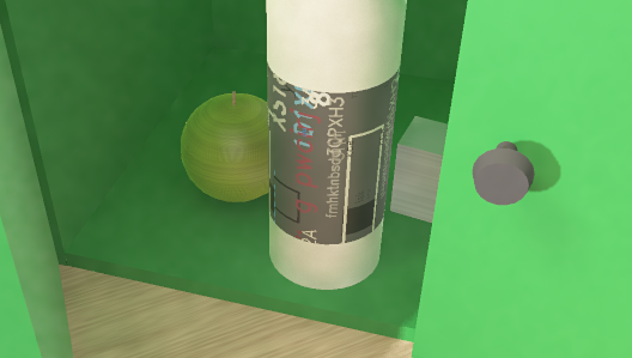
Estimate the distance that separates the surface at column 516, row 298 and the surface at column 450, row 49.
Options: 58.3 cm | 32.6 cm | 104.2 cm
32.6 cm
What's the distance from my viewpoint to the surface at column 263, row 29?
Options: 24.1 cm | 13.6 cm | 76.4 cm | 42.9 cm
76.4 cm
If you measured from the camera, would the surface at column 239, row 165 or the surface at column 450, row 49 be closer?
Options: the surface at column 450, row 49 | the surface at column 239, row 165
the surface at column 239, row 165
